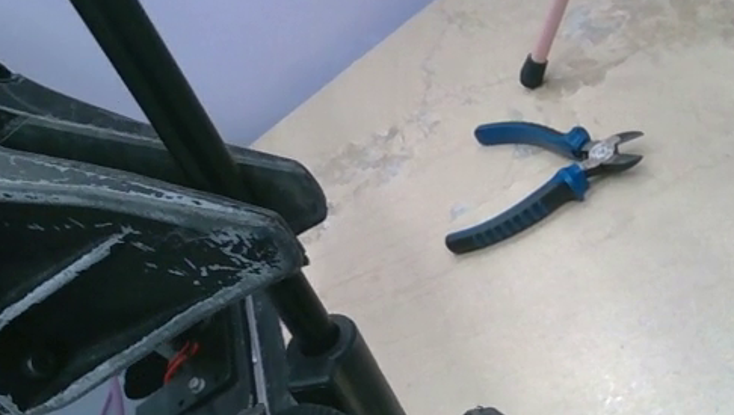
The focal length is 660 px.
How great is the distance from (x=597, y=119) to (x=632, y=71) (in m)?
0.05

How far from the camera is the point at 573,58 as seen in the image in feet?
1.85

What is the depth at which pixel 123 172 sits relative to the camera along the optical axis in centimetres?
13.4

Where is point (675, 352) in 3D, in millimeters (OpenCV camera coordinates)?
(169, 79, 347)

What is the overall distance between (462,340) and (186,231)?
335 mm

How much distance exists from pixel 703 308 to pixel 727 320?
0.01m

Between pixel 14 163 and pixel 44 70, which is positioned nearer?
pixel 14 163

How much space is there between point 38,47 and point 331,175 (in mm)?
363

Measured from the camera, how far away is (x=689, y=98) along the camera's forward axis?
0.46 m

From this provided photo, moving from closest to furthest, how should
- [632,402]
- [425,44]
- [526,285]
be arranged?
[632,402], [526,285], [425,44]

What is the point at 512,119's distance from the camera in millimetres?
557

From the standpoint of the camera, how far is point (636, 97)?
19.27 inches

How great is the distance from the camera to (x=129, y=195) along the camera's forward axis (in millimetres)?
129

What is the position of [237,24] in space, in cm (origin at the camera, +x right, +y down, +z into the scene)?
(-14.7, -20.8, 77.3)

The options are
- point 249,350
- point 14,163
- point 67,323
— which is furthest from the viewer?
point 249,350

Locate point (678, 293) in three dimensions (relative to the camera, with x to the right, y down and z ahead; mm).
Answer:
(179, 49, 369)

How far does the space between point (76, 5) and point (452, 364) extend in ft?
1.19

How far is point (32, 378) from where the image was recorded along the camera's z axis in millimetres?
150

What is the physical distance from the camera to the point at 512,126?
526 mm

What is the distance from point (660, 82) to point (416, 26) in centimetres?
34.5

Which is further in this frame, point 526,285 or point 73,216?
point 526,285

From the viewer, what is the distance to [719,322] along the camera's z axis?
344 mm

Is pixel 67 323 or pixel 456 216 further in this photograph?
pixel 456 216
